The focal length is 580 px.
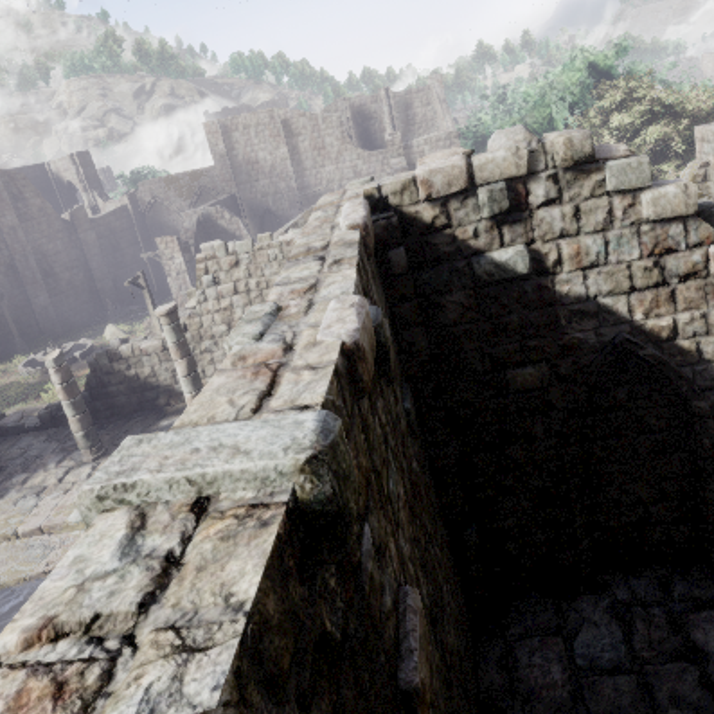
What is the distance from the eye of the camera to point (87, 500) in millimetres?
1893

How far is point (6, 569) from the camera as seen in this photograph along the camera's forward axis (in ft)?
47.8

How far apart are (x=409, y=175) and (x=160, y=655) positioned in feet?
21.2

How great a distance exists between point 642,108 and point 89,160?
4421cm

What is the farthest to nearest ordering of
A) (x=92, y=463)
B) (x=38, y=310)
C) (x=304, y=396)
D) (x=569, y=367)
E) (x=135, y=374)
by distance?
(x=38, y=310)
(x=135, y=374)
(x=92, y=463)
(x=569, y=367)
(x=304, y=396)

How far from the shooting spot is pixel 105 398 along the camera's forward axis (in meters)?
20.0

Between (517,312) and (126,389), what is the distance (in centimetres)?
1574

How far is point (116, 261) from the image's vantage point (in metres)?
47.6

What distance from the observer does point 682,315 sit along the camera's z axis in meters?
7.27

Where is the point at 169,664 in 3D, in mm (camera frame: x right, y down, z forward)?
(-370, 602, 1272)

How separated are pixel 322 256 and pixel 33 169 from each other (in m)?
56.3

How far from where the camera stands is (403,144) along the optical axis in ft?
150

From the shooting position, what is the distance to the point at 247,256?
1760 centimetres

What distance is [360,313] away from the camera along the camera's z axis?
321 centimetres

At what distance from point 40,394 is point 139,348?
14.7 metres

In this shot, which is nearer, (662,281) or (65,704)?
(65,704)

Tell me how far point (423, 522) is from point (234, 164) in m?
46.5

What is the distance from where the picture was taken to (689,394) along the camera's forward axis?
25.4ft

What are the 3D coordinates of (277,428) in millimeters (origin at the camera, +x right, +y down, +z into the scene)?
(-263, 226, 2014)

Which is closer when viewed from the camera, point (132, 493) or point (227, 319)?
point (132, 493)

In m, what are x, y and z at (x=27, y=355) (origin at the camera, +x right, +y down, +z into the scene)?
(-20.56, -0.45, 37.81)

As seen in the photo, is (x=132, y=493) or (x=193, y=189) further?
(x=193, y=189)

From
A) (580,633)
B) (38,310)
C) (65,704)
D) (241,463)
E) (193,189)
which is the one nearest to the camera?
(65,704)
